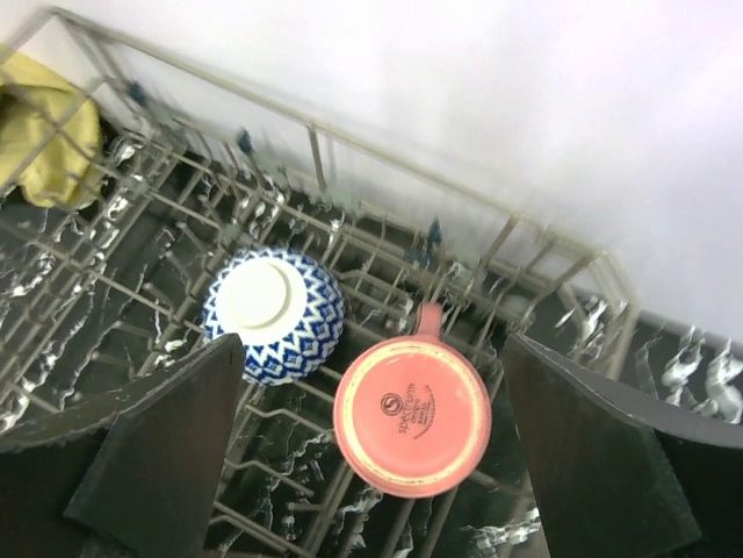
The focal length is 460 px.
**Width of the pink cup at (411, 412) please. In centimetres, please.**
8.7 cm

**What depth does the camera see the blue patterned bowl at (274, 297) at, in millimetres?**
332 mm

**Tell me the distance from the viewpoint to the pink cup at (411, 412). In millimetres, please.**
252 mm

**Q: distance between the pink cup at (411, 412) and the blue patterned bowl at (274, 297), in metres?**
0.137 m

